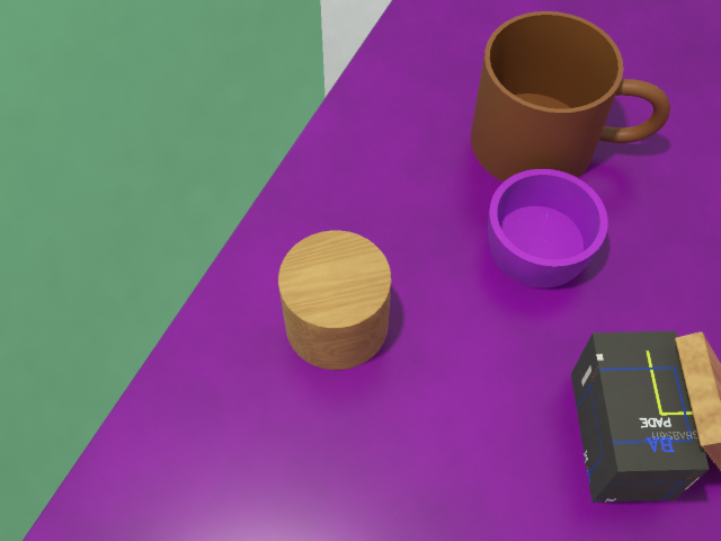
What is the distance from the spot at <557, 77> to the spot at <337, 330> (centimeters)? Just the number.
25.2
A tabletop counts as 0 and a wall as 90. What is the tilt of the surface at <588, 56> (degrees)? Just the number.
90
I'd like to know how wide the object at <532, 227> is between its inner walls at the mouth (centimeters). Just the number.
6.1
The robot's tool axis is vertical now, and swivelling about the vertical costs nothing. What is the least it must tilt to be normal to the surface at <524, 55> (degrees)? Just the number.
90
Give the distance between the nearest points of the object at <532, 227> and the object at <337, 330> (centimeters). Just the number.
7.2
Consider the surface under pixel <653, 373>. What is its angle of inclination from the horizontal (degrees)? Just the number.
0
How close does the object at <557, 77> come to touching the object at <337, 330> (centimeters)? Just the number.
11.8
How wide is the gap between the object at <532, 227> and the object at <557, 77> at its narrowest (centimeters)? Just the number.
0.8
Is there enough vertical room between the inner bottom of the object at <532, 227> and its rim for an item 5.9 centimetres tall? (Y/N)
N
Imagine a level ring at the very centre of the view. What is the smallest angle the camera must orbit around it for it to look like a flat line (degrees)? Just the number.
59
